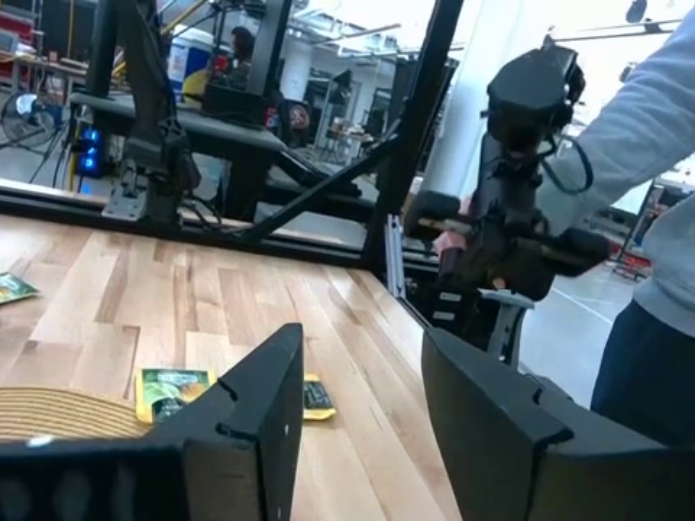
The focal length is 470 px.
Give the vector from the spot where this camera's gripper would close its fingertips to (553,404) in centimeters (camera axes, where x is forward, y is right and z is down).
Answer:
(-3.9, 2.5, 0.1)

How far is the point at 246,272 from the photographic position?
2.213ft

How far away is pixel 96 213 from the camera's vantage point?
681 millimetres

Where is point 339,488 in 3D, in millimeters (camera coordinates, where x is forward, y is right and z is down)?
(346, -6, 170)

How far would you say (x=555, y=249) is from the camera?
0.40 m

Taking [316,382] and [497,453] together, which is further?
[316,382]

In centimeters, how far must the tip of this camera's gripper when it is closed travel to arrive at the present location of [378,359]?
45.1

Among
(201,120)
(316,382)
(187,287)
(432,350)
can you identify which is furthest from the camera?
(201,120)

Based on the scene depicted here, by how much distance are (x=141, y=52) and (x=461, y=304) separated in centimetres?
68.5

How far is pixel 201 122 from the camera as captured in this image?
1063 millimetres

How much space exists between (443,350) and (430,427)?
390mm

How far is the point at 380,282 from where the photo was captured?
31.26 inches

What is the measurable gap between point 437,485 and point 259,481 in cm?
36.4

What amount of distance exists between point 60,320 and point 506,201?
16.79 inches

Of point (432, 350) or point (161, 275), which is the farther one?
point (161, 275)

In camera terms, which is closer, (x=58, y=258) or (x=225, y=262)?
(x=58, y=258)

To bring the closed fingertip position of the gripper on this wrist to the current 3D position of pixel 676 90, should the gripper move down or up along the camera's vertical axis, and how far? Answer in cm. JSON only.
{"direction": "up", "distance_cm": 18.9}

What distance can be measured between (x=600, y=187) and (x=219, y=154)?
31.60 inches

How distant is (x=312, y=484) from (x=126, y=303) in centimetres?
29.5

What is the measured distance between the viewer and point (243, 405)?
66 millimetres

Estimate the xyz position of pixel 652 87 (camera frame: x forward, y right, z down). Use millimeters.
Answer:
(487, 308, -175)

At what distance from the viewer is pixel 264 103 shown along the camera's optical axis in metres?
1.26

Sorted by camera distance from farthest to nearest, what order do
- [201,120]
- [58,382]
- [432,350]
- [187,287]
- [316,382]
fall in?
1. [201,120]
2. [187,287]
3. [316,382]
4. [58,382]
5. [432,350]

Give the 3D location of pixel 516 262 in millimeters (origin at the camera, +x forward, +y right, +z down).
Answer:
(400, 141, 2)

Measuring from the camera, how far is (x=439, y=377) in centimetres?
9.5

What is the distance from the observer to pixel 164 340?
0.46 m

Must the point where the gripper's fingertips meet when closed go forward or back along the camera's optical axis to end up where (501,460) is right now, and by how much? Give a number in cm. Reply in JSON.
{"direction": "back", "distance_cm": 3.9}
